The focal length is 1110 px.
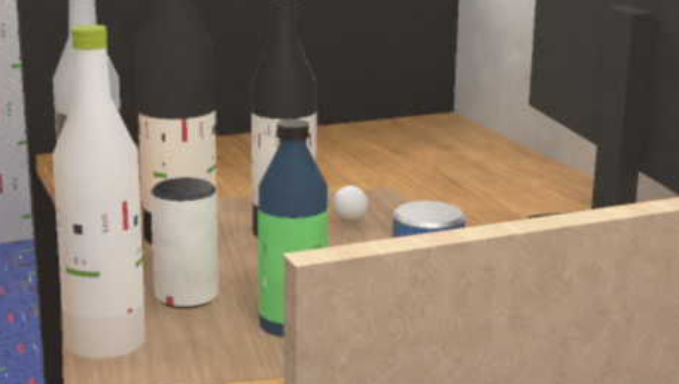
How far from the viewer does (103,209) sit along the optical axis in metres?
0.972

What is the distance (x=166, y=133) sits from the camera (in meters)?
1.235

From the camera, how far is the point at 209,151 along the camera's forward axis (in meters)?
1.266

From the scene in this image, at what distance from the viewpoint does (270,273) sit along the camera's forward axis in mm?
1049

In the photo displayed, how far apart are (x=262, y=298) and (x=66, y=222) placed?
205 millimetres

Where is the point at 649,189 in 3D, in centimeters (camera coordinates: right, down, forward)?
(40.1, -0.3, 145.4)

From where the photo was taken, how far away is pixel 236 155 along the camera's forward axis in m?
1.642

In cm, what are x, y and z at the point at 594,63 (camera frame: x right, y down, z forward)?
(30.3, -15.3, 133.0)

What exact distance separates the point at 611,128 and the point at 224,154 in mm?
623

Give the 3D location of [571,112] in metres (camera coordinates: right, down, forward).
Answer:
(0.290, -0.100, 1.402)

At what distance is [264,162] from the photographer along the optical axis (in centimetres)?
127.8

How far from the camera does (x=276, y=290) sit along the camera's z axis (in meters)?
1.051

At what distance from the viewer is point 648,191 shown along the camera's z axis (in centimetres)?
145.7

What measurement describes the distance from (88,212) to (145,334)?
0.150 metres

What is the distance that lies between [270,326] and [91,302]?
17.5 cm

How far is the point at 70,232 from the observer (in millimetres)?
982
